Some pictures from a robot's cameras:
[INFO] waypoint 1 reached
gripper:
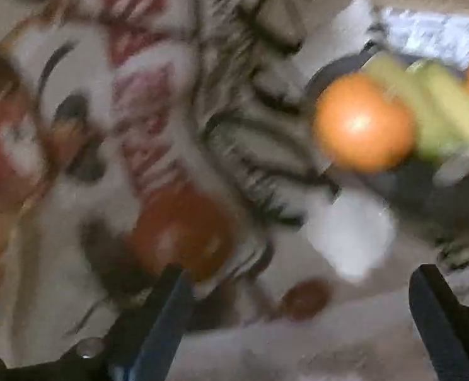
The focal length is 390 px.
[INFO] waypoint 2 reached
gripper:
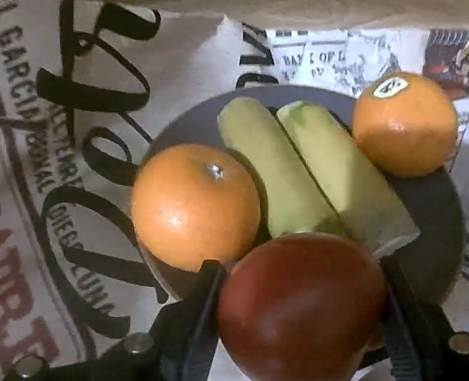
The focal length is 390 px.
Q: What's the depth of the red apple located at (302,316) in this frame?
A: 87 mm
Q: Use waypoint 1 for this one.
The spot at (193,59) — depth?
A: 224 mm
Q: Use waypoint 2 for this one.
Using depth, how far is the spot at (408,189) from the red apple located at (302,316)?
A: 172 mm
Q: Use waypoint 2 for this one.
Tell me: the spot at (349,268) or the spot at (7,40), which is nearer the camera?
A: the spot at (349,268)
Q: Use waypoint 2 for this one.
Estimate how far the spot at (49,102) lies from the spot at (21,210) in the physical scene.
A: 75 mm
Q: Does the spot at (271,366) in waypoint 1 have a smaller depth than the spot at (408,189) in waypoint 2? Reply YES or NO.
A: YES
